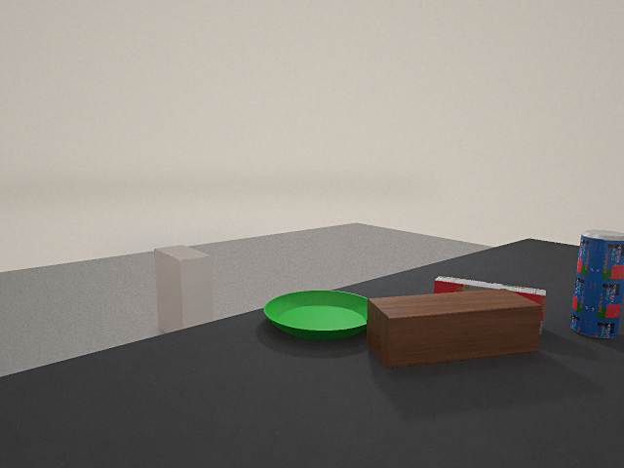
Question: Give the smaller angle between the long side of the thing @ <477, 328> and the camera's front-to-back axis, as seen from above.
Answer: ~76°

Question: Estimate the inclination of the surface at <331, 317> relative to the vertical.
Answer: ~90°

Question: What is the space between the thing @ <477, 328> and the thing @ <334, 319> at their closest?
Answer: ~7 millimeters

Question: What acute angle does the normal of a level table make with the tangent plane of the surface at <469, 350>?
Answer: ~0°

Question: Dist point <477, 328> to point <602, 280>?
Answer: ~184 millimeters

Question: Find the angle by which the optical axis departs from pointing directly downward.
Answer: ~79°

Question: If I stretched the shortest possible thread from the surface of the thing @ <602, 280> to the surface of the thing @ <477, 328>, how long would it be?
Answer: ~86 millimeters

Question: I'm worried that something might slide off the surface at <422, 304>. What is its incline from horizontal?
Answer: ~0°

